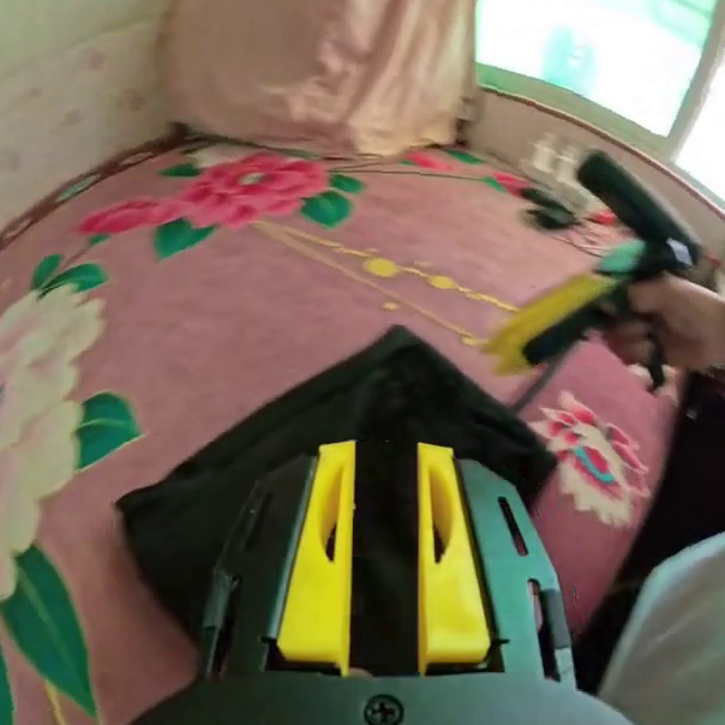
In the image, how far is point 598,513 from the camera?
9.90 inches

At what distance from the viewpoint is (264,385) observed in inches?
12.72

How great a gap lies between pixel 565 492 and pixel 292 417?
259mm

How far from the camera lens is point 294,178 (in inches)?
27.25

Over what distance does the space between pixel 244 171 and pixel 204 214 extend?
0.230 m

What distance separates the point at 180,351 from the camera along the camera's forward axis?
0.355 metres

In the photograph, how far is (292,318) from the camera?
38.8 centimetres

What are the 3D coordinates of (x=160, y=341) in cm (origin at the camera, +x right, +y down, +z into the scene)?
(-23.6, -3.6, 36.7)

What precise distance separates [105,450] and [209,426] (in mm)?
116

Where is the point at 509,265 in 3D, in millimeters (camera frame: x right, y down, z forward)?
(220, -158, 493)

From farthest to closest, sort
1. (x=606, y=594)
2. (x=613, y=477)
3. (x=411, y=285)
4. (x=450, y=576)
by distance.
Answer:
(x=411, y=285), (x=613, y=477), (x=606, y=594), (x=450, y=576)

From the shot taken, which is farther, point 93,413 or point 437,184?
point 437,184

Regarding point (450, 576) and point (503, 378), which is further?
point (503, 378)

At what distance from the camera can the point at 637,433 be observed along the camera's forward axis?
1.041ft

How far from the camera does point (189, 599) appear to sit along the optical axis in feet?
0.570

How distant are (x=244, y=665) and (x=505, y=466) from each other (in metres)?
0.255

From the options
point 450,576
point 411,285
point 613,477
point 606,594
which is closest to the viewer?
point 450,576

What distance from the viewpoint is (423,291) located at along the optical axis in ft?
1.416

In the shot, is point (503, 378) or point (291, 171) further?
point (291, 171)

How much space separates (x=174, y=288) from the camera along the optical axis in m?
0.436

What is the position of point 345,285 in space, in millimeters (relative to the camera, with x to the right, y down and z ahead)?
(-22, -99, 433)

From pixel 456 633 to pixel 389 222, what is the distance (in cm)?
57.9

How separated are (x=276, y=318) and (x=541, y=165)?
719 millimetres
